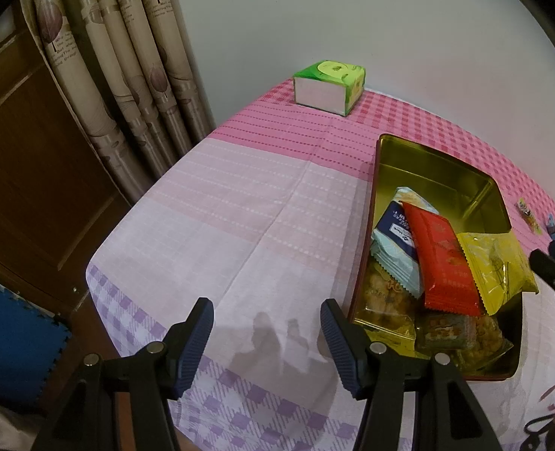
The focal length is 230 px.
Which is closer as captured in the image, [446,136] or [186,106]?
[446,136]

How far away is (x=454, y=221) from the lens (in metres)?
0.218

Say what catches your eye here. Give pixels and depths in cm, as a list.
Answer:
- counter [255, 221]: 23.3 cm
- green tissue box [328, 86]: 31.5 cm
- gold tin [436, 169]: 23.7 cm
- blue-and-white packet [394, 244]: 15.7 cm

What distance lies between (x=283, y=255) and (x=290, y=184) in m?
0.089

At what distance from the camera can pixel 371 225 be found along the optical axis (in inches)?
6.48

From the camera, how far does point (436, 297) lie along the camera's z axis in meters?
0.115

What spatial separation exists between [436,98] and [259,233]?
1.526ft

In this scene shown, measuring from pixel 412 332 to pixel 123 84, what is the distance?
75.1cm

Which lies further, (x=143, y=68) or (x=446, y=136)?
(x=143, y=68)

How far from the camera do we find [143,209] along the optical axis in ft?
0.838

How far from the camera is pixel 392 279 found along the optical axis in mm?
153

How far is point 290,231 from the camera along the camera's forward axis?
0.734 feet

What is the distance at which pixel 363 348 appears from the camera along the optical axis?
7.2 cm

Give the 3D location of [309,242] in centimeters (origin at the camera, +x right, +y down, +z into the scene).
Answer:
(3.0, 1.6, 21.5)

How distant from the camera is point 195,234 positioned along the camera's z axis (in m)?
0.228

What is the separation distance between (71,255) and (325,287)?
3.070ft

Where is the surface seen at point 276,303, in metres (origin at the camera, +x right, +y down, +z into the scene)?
(0.000, 0.065, 0.184)

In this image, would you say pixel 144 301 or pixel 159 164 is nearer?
pixel 144 301
